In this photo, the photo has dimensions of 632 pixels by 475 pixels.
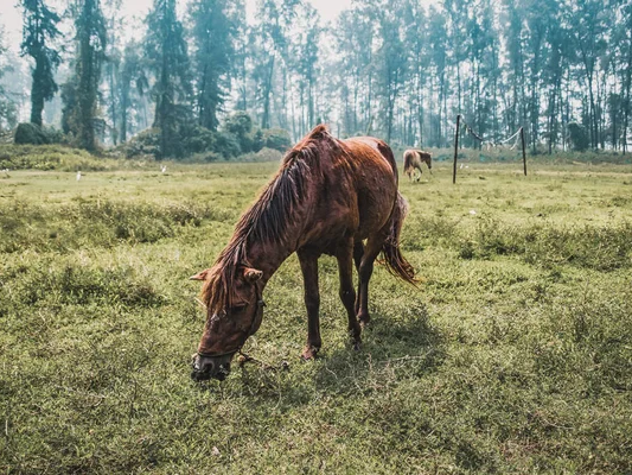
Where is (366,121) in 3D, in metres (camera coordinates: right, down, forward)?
(8.41, -19.12, 73.64)

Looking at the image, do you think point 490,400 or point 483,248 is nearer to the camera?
point 490,400

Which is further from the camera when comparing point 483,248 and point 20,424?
point 483,248

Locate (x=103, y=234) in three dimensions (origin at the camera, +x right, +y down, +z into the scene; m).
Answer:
(-4.15, -0.06, 8.66)

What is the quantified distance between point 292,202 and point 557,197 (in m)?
13.2

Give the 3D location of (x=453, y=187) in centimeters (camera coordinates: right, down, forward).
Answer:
(570, -209, 1852)

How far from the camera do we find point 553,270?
22.3 ft

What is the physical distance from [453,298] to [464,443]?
3156 millimetres

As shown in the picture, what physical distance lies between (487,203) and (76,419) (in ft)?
41.3

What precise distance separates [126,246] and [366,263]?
5.04 m

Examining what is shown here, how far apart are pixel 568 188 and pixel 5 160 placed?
31497 mm

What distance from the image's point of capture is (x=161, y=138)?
1815 inches

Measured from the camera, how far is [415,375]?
12.6 ft

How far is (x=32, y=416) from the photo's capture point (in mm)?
3161

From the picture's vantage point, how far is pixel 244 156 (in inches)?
1915

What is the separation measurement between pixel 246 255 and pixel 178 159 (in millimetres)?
43823

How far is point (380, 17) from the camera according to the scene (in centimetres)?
6308

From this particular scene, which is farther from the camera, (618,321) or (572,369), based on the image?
(618,321)

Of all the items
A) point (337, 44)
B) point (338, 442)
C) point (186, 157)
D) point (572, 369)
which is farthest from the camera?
point (337, 44)

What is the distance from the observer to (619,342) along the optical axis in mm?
4191

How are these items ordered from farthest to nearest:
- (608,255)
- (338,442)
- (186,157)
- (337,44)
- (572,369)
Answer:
(337,44)
(186,157)
(608,255)
(572,369)
(338,442)

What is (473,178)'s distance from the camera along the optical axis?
22.8 metres

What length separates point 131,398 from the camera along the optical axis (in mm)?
3368
